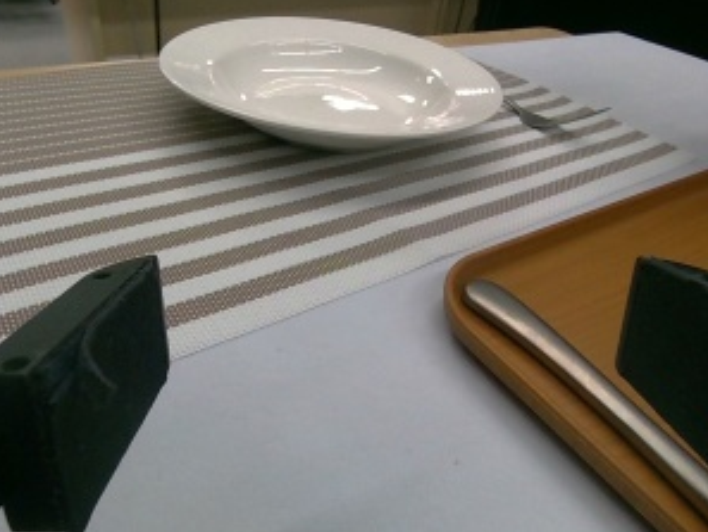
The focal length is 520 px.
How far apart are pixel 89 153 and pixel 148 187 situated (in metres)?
0.05

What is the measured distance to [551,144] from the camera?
0.36 m

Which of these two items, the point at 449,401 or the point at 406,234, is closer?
the point at 449,401

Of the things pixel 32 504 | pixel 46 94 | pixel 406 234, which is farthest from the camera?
pixel 46 94

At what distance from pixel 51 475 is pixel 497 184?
0.28 metres

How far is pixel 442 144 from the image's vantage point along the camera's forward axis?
1.112ft

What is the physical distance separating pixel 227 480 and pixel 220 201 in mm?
145

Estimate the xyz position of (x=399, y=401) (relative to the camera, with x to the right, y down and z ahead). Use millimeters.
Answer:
(15, 45, 173)

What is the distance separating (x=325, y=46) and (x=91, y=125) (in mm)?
183

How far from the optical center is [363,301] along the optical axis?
0.21 metres

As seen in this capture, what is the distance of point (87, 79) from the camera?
0.35 m

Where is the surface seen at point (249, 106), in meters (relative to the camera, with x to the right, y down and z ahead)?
(-0.066, -0.100, 0.322)

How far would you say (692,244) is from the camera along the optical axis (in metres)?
0.27

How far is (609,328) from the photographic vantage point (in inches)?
8.37

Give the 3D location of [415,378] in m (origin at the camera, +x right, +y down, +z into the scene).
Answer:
(0.022, 0.039, 0.182)

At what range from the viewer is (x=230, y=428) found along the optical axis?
0.516 ft

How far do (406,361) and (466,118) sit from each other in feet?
0.55

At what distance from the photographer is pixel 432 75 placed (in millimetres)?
368

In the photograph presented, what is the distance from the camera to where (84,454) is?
65 mm

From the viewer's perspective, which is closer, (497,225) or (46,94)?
(497,225)

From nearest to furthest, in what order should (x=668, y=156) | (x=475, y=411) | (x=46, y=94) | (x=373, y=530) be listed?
(x=373, y=530), (x=475, y=411), (x=46, y=94), (x=668, y=156)

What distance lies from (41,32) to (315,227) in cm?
298.1

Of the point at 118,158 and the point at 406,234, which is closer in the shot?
the point at 406,234
